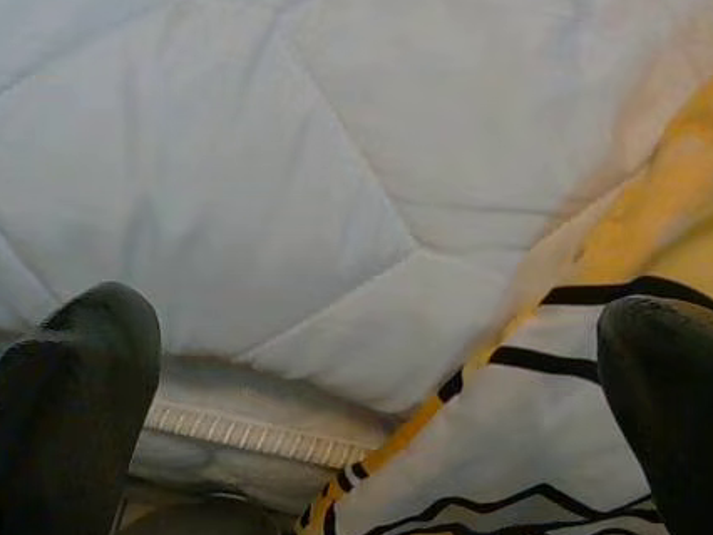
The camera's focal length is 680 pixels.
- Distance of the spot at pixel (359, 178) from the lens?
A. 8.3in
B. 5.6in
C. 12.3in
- A
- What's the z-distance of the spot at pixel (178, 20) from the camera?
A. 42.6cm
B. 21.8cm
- B
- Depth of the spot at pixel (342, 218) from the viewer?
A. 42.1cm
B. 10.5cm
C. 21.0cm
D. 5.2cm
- C
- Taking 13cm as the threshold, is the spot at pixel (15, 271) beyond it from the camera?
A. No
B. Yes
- B
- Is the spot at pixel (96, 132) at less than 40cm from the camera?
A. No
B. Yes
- B
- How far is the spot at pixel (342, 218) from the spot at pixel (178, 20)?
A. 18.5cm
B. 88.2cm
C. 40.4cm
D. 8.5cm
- D
